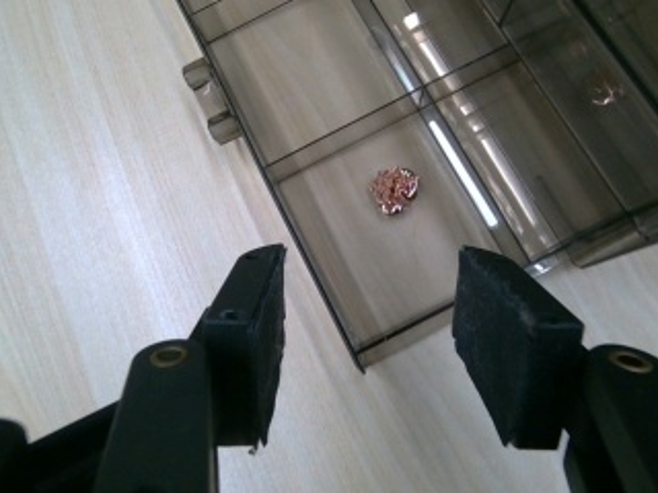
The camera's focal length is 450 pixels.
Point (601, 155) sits 0.131m from the camera.
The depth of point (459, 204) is 0.174m.
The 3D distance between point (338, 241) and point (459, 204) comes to 0.049m.
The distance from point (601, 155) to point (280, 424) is 0.137m.
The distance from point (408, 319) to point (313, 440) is 0.056m.
